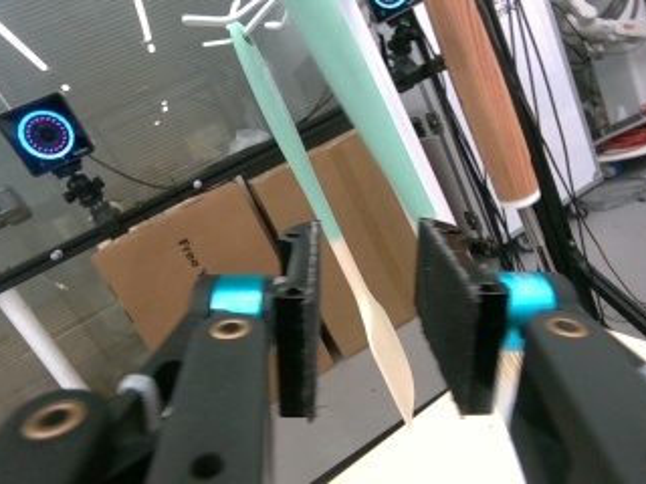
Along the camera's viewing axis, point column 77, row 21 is 7.3 feet out.
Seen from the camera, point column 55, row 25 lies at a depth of 7.2 feet.
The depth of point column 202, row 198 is 5.6 feet.
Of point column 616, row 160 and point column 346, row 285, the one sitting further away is point column 616, row 160.
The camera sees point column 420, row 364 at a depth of 5.5 feet.
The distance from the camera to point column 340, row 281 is 6.2 feet.
